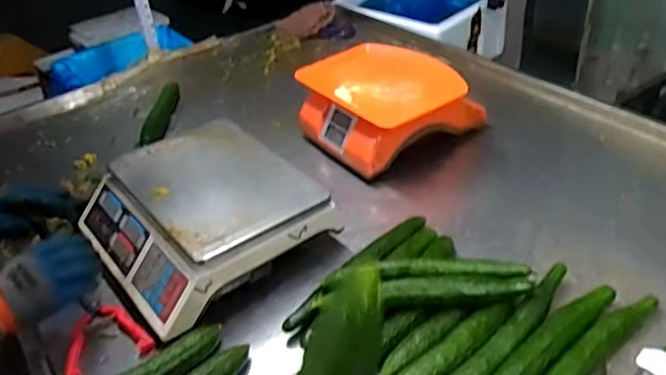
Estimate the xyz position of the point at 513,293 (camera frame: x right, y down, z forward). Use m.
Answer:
(0.229, 0.135, 0.767)

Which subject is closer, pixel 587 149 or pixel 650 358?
pixel 650 358

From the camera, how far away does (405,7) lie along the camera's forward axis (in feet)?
6.75

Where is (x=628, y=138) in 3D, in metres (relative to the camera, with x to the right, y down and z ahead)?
(0.536, -0.089, 1.095)

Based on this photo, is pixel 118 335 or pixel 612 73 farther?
pixel 612 73

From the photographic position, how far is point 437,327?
765mm

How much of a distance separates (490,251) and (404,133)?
0.27 m

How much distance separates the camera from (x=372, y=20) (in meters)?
1.81

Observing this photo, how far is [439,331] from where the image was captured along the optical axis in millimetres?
757

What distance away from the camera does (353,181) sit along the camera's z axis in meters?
1.12

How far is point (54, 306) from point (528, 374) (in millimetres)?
595

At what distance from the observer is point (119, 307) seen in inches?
34.26

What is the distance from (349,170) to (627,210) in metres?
0.47

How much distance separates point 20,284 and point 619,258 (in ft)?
2.68

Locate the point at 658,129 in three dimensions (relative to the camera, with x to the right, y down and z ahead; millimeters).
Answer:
(595, -106, 1106)

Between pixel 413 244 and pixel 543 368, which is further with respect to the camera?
pixel 413 244

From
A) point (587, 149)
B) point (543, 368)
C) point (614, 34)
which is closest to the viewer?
point (543, 368)

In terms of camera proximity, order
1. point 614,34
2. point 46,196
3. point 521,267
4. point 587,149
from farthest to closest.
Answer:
point 614,34 > point 46,196 > point 587,149 > point 521,267

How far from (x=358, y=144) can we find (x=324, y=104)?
0.458 ft

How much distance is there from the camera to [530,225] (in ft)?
3.16

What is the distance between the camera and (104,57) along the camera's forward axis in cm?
206.5

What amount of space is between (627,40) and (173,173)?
53.27 inches

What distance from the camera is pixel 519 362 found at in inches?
27.85
